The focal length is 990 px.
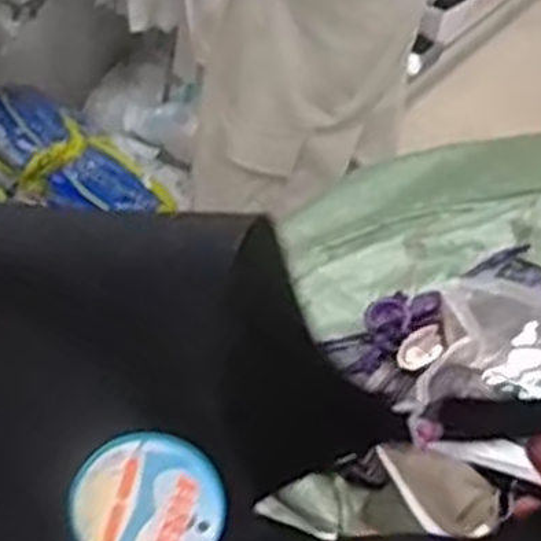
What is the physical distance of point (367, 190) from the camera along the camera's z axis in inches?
50.20

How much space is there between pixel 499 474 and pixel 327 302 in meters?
0.657

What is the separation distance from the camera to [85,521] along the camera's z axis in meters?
0.290

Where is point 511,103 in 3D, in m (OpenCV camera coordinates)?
(0.652, -0.456, 2.874)

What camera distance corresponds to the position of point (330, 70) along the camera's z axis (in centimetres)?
149.7

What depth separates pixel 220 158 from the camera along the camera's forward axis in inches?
63.32

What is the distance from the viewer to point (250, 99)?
4.915 ft

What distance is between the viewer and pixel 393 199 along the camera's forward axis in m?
1.248

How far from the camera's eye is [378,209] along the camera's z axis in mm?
1237

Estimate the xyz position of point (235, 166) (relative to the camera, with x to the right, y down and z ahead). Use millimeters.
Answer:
(-58, -161, 1569)

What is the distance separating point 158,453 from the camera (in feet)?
0.954

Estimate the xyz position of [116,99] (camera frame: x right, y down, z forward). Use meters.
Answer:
(-0.368, -0.404, 2.340)

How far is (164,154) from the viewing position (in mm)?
2360
